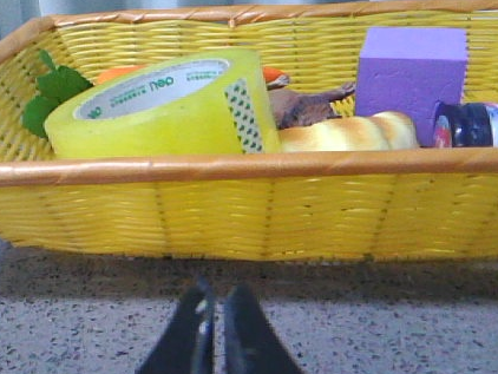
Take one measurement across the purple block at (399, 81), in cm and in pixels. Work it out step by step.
Actual size ≈ 6.1 cm
Endpoints: (358, 77), (463, 89)
Size in the image = sqrt((463 - 358)^2 + (89 - 77)^2) = 106 px
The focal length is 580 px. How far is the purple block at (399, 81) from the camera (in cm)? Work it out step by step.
Distance from the camera = focal length * actual size / size in the image = 580 * 6.1 / 106 = 33.4 cm
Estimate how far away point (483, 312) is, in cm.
23.9
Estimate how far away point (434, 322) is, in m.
0.234
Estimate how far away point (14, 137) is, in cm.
33.1
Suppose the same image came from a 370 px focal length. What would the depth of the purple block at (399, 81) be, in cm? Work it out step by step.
Distance from the camera = focal length * actual size / size in the image = 370 * 6.1 / 106 = 21.3 cm
